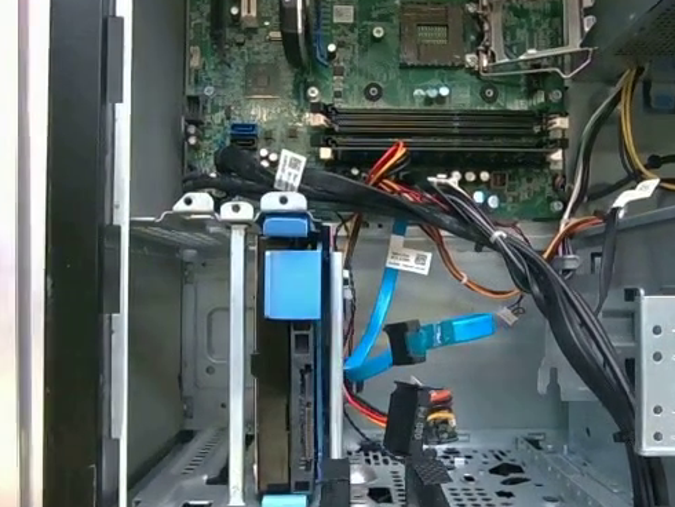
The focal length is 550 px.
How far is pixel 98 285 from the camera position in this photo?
0.627 ft

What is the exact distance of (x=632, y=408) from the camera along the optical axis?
22.9cm

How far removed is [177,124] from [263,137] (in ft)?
0.174

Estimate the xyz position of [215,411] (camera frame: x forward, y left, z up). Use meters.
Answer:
(0.354, 0.080, -0.103)

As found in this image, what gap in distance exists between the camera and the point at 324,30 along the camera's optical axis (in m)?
0.355

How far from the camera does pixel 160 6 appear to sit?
302 mm

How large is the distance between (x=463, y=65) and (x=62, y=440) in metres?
0.306

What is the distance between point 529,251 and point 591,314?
45mm

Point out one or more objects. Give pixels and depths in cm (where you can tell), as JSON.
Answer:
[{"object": "disk", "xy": [287, 407], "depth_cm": 20.9}, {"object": "blue wire", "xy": [438, 336]}]

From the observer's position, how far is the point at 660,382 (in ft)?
0.661

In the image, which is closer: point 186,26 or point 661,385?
point 661,385

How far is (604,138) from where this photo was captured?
1.179ft

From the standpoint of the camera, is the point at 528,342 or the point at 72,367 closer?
the point at 72,367

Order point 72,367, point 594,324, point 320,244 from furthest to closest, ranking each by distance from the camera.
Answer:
1. point 594,324
2. point 320,244
3. point 72,367

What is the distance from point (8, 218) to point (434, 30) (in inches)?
12.11

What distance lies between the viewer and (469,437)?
0.355m

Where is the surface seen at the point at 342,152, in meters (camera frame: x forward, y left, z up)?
(0.333, -0.003, 0.061)

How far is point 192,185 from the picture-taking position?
1.040ft
